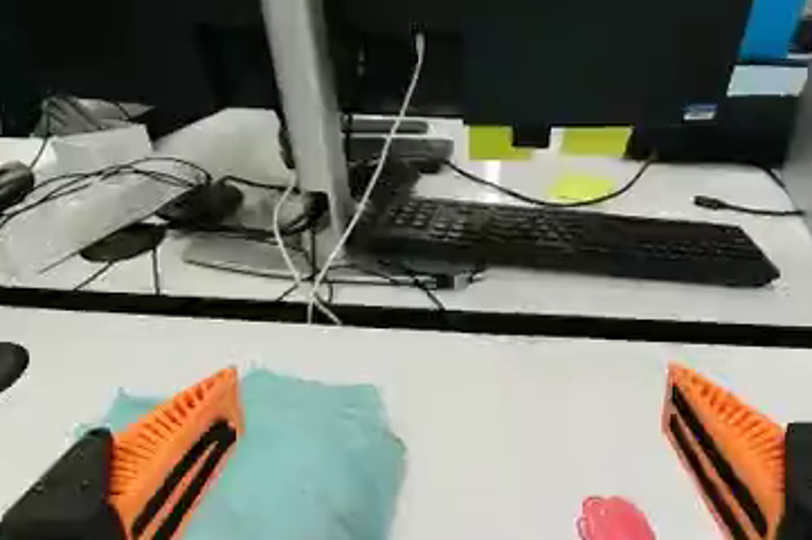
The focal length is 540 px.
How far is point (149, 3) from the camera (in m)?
0.495
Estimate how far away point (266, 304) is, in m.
0.532
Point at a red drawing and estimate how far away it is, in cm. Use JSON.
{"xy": [612, 523], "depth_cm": 33.5}
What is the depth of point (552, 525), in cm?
33.4
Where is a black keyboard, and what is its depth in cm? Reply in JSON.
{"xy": [466, 232], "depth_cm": 58.1}
